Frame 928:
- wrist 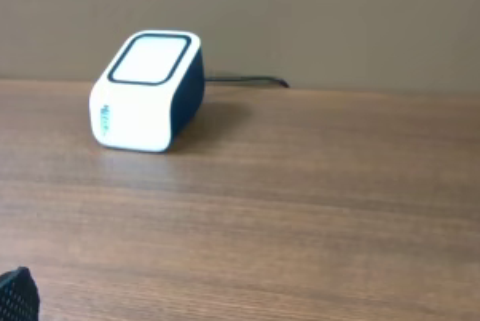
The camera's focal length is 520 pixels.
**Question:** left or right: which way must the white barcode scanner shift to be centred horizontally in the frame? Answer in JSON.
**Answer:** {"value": "right"}

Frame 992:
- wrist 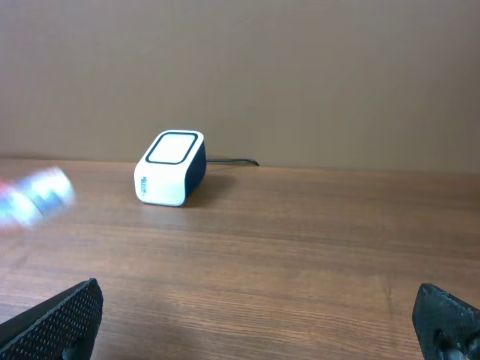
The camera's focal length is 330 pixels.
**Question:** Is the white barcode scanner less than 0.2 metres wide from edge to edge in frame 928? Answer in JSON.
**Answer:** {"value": true}

